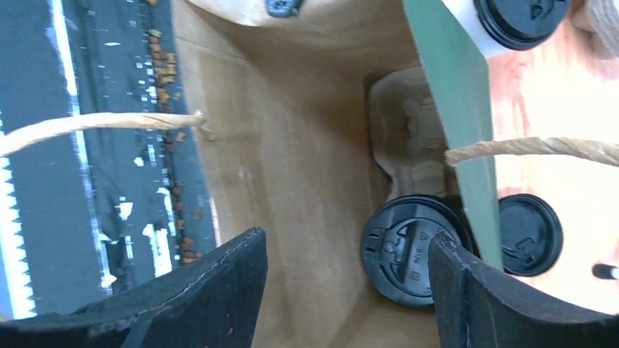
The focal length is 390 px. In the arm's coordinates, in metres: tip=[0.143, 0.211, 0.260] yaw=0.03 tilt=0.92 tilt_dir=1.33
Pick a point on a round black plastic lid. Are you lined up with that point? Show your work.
Round black plastic lid: at (417, 216)
Going straight down, the gripper lands at: (301, 220)
Offset right in the picture ≈ 0.088 m
Offset up in the picture ≈ -0.001 m
Picture right, in the arm's axes = (cos(yaw), sin(yaw)) = (cos(0.03), sin(0.03)) = (1.000, 0.030)
Picture up, in the arm's axes = (-sin(yaw), cos(yaw)) = (-0.030, 1.000)
Move = offset right * picture right + offset up * picture up = 0.088 * (1.000, 0.030) + (-0.001) * (-0.030, 1.000) = (0.088, 0.002) m
Target = tip + move = (0.143, 0.211) + (0.088, 0.002) = (0.231, 0.213) m
Distance to move = sqrt(0.088^2 + 0.002^2) = 0.088 m
Lined up (within 0.02 m)? 0.088 >= 0.02, so no
